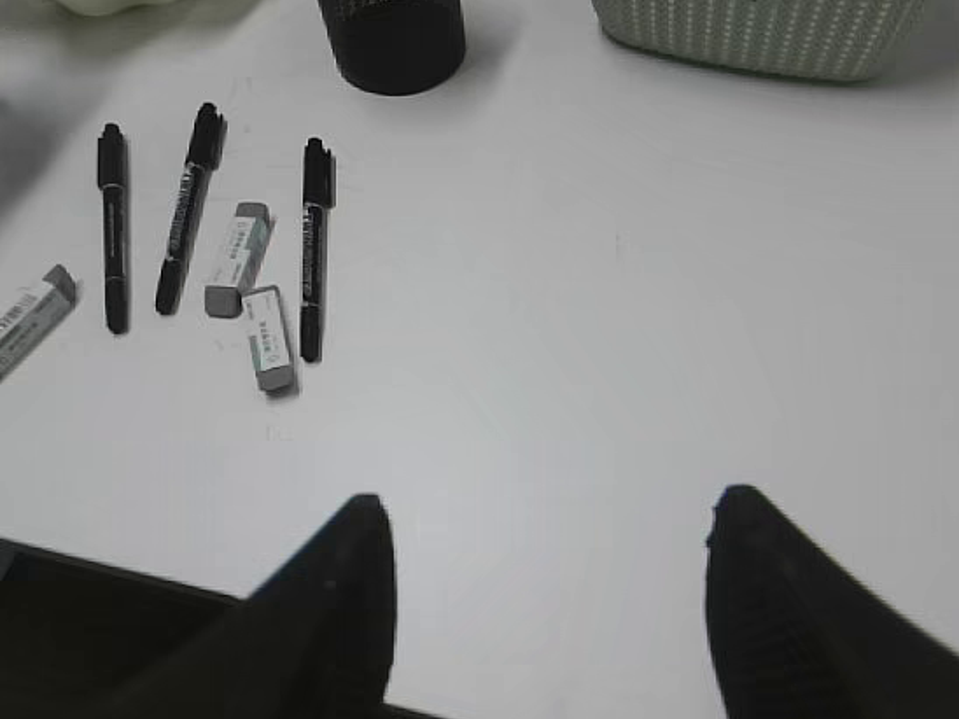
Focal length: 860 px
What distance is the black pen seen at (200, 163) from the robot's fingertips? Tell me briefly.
My estimate: 39.8 cm.
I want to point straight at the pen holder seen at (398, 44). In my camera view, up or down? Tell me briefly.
Needs to go up.
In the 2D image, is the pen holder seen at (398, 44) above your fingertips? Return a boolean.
True.
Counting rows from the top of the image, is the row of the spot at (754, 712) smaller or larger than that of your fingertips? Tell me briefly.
The row number is larger for the spot at (754, 712).
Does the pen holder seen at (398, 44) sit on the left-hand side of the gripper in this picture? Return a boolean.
true
